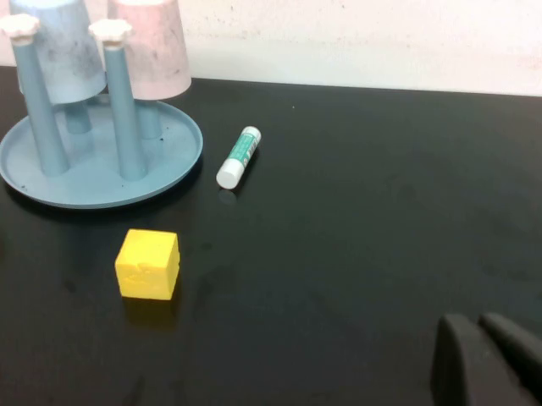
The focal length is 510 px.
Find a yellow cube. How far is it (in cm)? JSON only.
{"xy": [147, 261], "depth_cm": 33.0}
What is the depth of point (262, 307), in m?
0.351
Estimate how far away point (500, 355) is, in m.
0.094
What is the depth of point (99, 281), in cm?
35.9
